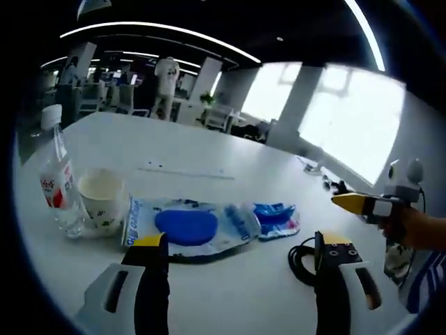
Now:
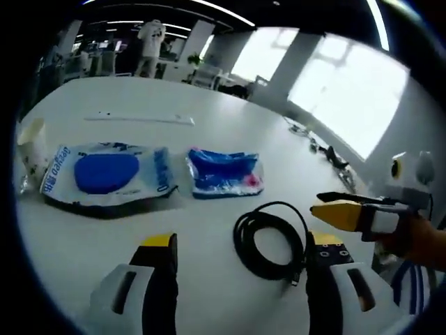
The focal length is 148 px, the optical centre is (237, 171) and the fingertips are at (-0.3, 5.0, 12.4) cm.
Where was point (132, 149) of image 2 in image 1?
[204, 206]
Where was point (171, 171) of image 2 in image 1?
[248, 225]
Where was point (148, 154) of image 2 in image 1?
[219, 211]
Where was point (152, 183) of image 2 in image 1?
[234, 234]
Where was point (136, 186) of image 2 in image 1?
[224, 237]
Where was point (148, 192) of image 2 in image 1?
[236, 241]
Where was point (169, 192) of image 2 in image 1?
[250, 240]
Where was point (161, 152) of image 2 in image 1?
[230, 209]
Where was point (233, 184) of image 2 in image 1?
[280, 228]
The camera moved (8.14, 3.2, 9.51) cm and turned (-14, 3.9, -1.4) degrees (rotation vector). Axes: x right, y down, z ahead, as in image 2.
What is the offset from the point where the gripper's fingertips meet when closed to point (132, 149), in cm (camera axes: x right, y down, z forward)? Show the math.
Same point in image 1: (204, 206)
Lens distortion: too large to triangulate
Depth ≈ 19.2 cm
Right of the camera ≈ -16.8 cm
Down from the camera ≈ -3.5 cm
Offset = (right, down, depth) - fingertips = (-16.8, -3.5, 19.2) - (-0.3, 5.0, 12.4) = (-16.5, -8.5, 6.8) cm
Is that point where the fingertips would close? no
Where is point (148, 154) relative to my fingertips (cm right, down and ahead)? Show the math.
Same point in image 1: (219, 211)
Lens distortion: too large to triangulate
Depth ≈ 19.9 cm
Right of the camera ≈ -13.9 cm
Down from the camera ≈ -2.6 cm
Offset = (right, down, depth) - fingertips = (-13.9, -2.6, 19.9) - (-0.3, 5.0, 12.4) = (-13.6, -7.6, 7.5) cm
Is that point where the fingertips would close? no
